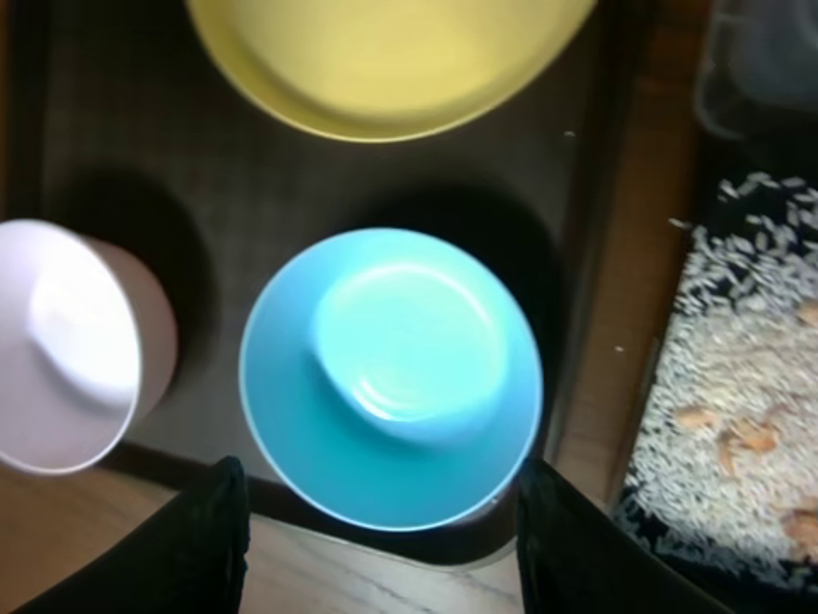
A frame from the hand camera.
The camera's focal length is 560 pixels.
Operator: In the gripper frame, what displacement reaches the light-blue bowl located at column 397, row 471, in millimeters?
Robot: Shift 9 millimeters right, 99 millimeters down and 121 millimeters forward.
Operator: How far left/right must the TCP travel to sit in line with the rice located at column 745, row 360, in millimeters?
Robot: Something like 148 millimeters right.
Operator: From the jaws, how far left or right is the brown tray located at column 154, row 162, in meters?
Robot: Looks like 0.114 meters left.
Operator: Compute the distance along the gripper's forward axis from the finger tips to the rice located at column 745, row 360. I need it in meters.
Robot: Around 0.120 meters to go.
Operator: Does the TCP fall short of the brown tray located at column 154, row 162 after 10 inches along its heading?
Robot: No
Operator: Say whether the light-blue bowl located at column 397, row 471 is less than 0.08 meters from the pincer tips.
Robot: No
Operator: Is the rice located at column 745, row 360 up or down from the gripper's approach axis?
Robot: For pointing at the rice located at column 745, row 360, the required vertical shift in the gripper's own frame is down.
